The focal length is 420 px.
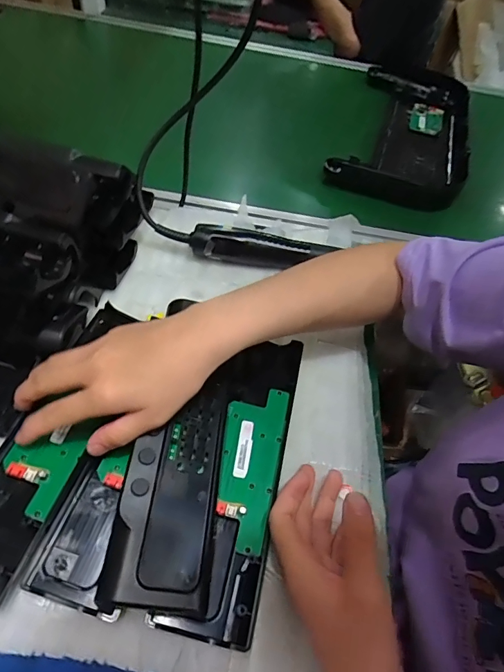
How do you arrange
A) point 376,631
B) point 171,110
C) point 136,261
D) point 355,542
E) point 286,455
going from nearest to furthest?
1. point 376,631
2. point 355,542
3. point 286,455
4. point 136,261
5. point 171,110

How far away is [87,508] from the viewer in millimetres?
310

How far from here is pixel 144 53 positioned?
1014 mm

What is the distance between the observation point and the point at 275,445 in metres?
0.350

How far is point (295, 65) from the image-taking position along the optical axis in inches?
36.90

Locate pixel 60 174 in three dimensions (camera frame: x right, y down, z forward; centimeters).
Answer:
(-18.4, -15.5, 40.4)

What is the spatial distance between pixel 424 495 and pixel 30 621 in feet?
0.966

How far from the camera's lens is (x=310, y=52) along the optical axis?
0.943m

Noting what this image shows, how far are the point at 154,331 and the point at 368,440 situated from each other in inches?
8.35

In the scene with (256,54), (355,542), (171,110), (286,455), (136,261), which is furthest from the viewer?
(171,110)

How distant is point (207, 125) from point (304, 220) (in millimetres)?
672

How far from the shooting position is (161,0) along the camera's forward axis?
3.266ft

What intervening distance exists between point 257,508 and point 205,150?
1056 mm

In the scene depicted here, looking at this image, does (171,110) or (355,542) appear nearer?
(355,542)

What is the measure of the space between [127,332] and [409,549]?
0.291m

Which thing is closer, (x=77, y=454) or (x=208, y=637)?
(x=208, y=637)

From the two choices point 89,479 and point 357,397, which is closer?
point 89,479

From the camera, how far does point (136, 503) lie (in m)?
0.285

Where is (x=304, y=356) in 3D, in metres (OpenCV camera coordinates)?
(0.053, 0.021, 0.423)

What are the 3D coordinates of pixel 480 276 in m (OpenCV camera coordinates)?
(0.166, -0.043, 0.305)

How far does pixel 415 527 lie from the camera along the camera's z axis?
0.344m

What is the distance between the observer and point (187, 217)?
1.774 feet

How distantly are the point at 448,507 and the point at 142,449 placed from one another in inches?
8.74
